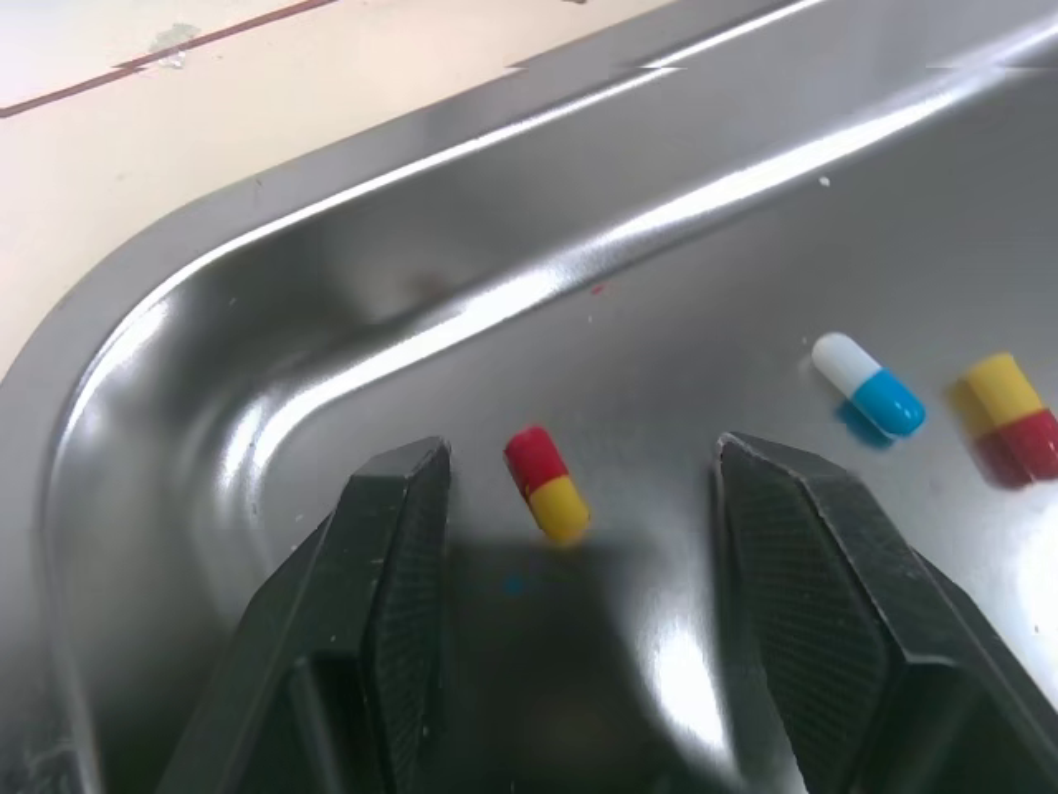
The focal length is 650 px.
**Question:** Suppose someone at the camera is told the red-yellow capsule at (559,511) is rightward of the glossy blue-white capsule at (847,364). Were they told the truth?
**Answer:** No

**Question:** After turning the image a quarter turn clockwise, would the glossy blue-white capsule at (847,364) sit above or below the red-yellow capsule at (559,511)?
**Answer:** Below

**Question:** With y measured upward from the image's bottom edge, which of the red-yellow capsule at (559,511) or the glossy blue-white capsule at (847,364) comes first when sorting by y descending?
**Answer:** The glossy blue-white capsule

